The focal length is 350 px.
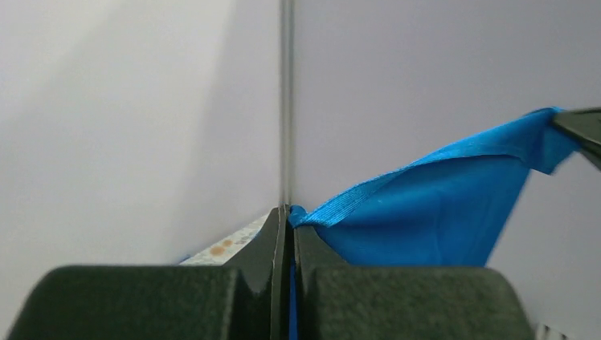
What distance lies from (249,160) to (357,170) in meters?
0.30

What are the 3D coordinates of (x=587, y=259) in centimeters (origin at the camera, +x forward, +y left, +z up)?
(65.2, -54.1, -16.9)

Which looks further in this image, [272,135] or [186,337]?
[272,135]

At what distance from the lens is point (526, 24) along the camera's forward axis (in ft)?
1.95

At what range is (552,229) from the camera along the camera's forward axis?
0.68 m

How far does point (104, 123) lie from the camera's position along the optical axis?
639mm

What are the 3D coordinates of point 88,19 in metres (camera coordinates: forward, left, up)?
(0.563, 0.352, 0.251)

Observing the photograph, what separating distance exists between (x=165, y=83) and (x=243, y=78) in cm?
21.0

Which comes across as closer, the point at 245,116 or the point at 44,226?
the point at 44,226

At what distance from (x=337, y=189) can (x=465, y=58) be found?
48.2 cm

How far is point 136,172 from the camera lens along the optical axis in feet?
2.37

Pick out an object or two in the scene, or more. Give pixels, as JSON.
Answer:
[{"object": "napkin", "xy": [427, 212]}]

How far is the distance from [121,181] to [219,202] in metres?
0.28

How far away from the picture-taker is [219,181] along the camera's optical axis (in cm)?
91.1

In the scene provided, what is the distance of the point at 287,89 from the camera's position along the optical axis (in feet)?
3.21

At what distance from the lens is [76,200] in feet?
2.12

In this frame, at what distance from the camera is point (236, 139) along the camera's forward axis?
91.0 cm
